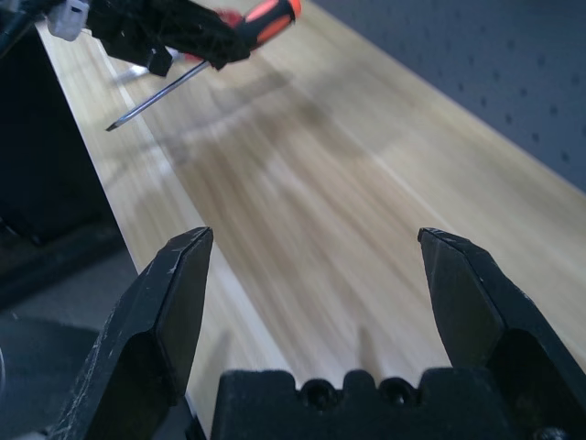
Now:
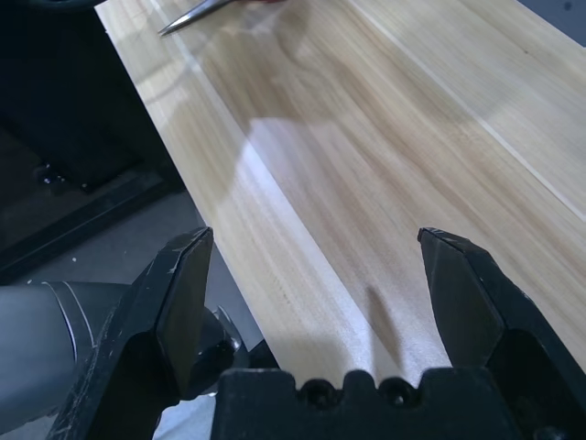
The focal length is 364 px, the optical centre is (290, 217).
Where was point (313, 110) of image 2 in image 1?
[233, 147]
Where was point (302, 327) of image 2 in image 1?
hidden
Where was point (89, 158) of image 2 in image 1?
[44, 210]
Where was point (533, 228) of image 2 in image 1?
[411, 241]
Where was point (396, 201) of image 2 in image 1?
[297, 220]
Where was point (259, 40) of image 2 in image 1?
[193, 92]
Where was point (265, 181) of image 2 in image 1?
[184, 204]
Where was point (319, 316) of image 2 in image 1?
[218, 319]
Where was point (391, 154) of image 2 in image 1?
[296, 182]
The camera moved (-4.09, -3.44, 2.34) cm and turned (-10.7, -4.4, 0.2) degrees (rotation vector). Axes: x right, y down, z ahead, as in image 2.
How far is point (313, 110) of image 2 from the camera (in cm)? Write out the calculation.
Match in image 1: (233, 147)
Lens distortion: small
Corrected for the turn = (233, 147) rotated by (10.7, 4.4, -0.2) degrees = (259, 74)
Shift in x = 259 - 313 = -54 px
Pixels from centre = 259 - 290 = -31 px
Depth = (focal length * move right - pixels from centre * move ahead) / shift = (364 * (-4.09) - (-31) * 2.34) / (-54) = (-1488.76 - (-72.54)) / (-54) = -1416.22 / (-54) = 26.2 cm
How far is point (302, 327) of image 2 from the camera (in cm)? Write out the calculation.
Match in image 1: hidden, so can't triangulate
Estimated depth: about 19.5 cm
